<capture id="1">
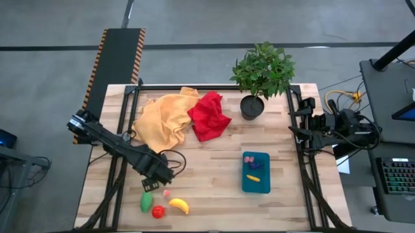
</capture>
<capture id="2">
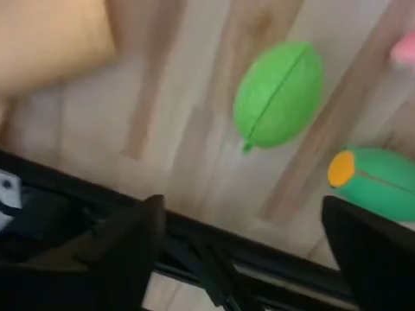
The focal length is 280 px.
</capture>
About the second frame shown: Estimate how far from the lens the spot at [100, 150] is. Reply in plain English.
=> 24.5 centimeters from the camera.
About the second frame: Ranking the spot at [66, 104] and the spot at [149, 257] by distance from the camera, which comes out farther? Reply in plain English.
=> The spot at [66, 104], by depth.
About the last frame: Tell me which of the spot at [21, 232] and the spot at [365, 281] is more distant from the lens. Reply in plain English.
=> The spot at [21, 232] is further away.
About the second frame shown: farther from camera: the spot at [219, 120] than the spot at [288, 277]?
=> no
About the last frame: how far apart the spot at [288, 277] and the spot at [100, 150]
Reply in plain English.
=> It's about 22.2 centimeters.
